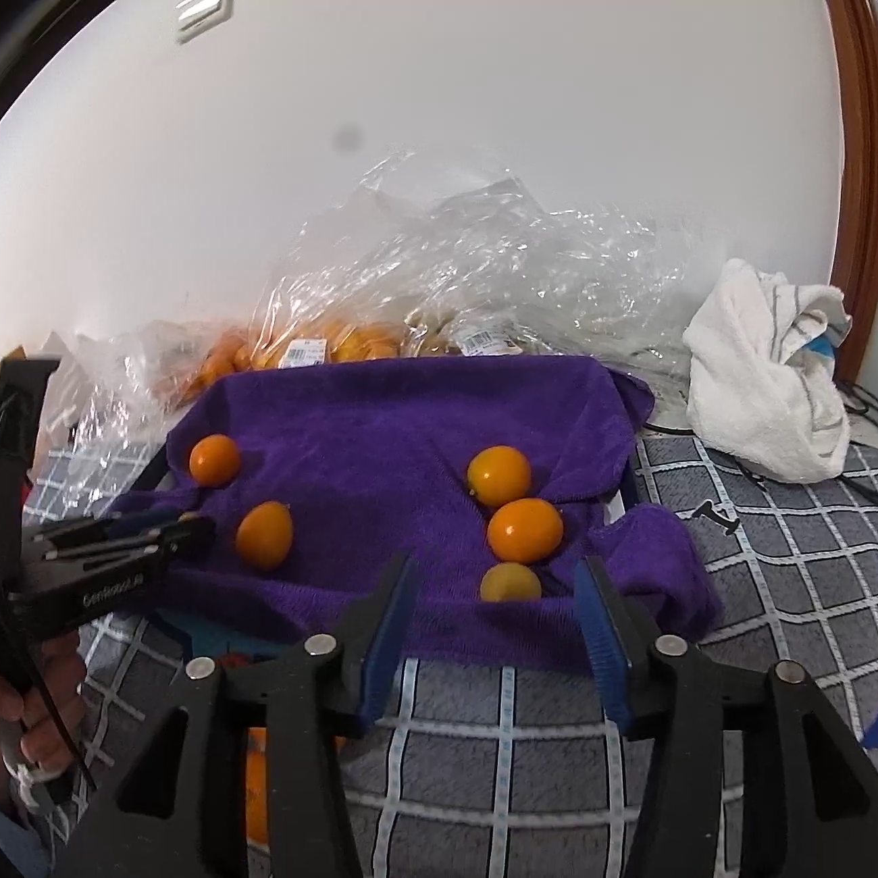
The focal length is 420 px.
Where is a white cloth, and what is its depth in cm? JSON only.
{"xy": [766, 399], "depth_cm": 21.6}
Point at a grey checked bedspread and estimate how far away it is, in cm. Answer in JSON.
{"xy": [790, 554], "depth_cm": 19.2}
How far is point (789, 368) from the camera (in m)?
0.214
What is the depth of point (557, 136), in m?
0.326
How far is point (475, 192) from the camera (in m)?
0.361
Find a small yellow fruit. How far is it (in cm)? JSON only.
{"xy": [510, 583], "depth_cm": 16.9}
